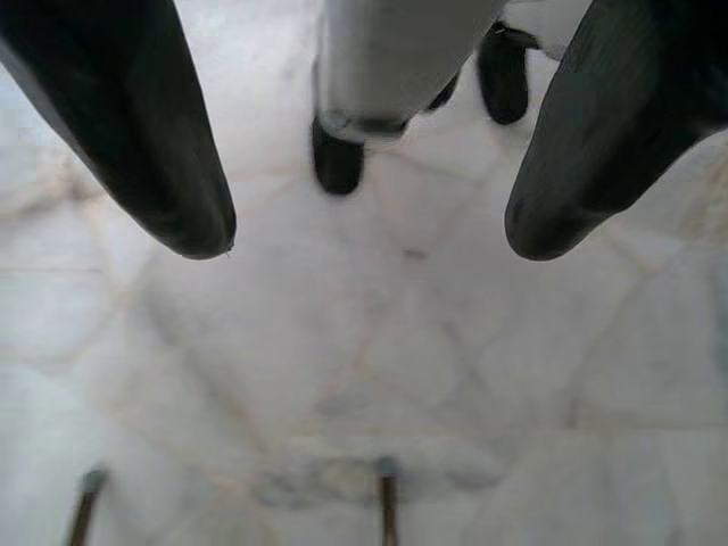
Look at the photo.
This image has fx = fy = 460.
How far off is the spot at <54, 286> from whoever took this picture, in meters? approximately 0.62 m
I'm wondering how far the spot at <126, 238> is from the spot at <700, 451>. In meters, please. approximately 1.05 m
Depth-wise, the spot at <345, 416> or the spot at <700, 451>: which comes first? the spot at <345, 416>
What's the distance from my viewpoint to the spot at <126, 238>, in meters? approximately 0.61 m
